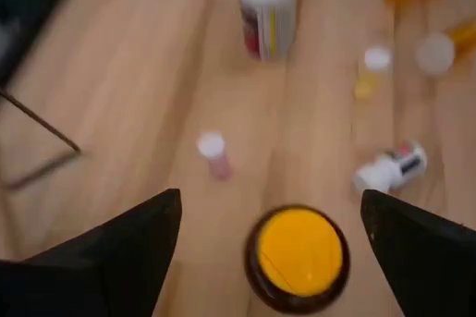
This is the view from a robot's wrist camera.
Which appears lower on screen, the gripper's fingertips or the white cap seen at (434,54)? The gripper's fingertips
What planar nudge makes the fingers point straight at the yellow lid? Right 0.018 meters / down 0.054 meters
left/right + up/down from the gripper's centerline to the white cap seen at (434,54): Right 0.213 meters / up 0.046 meters
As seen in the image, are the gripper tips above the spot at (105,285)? Yes
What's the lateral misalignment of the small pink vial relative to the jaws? Left 0.047 meters
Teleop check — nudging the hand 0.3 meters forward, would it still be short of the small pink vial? No
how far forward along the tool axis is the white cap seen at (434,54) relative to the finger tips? About 0.280 meters
